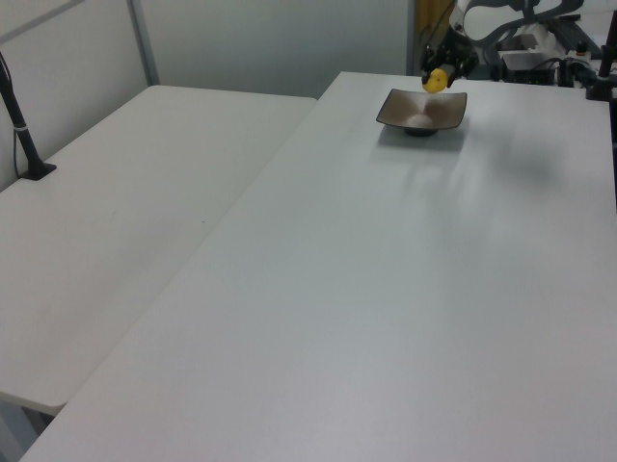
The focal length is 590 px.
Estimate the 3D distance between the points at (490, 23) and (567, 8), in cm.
15.1
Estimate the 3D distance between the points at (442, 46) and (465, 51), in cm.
5.4
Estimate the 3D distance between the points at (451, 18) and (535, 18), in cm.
27.2
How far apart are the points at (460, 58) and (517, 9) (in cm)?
30.9
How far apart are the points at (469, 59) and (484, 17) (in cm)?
27.5
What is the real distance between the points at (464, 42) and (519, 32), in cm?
15.6
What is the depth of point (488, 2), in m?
1.179
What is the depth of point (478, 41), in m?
1.218
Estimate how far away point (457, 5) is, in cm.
133.2
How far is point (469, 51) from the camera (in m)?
1.400
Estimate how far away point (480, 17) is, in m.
1.187
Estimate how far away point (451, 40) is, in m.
1.382
